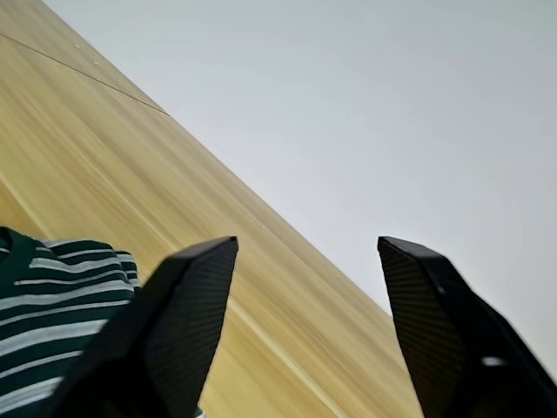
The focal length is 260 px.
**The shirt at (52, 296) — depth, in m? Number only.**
0.190

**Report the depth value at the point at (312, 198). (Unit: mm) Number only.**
620

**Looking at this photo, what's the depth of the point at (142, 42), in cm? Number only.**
61.8

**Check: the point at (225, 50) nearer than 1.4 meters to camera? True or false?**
true

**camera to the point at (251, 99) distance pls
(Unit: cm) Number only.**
60.8

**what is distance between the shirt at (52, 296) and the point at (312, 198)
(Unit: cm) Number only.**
50.5

